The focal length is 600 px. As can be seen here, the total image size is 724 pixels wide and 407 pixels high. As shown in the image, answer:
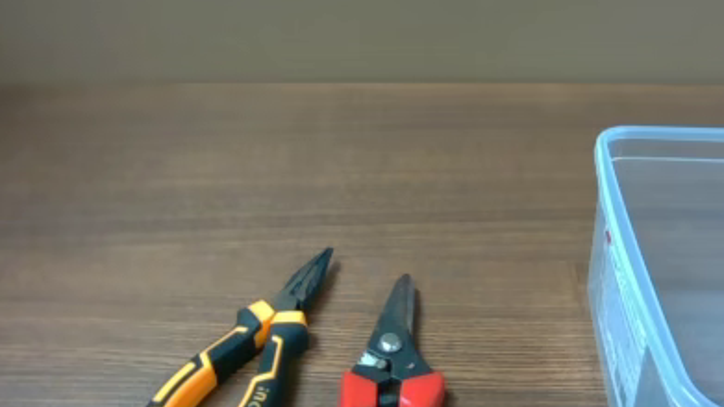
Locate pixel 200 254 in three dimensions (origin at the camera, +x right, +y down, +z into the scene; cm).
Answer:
(-10.5, 3.4, 40.3)

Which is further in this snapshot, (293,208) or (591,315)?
(293,208)

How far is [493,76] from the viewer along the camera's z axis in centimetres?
60.5

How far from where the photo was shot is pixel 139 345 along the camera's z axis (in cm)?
33.6

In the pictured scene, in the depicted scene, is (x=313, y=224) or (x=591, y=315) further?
(x=313, y=224)

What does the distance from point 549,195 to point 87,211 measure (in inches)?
13.31

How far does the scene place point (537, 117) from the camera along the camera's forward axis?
535mm

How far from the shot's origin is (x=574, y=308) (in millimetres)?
336

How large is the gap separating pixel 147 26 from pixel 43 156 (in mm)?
174

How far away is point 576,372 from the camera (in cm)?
29.7

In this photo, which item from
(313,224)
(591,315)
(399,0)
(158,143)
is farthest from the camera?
(399,0)

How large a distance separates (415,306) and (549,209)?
5.32 inches

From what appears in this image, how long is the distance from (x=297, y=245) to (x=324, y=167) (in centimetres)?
10.0

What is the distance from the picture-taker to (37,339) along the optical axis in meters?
0.346

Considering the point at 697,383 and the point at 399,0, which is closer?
the point at 697,383

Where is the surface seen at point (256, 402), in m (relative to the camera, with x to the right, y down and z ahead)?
(-0.048, 0.091, 0.274)

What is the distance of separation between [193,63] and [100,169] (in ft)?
0.593

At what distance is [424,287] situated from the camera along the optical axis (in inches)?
14.13

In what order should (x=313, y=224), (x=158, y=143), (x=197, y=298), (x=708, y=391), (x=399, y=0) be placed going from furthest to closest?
(x=399, y=0), (x=158, y=143), (x=313, y=224), (x=197, y=298), (x=708, y=391)

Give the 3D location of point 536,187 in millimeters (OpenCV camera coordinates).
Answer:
(130, -12, 442)

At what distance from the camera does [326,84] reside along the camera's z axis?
0.620 m

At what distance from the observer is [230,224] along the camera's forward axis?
429mm

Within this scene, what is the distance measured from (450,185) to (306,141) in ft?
0.458
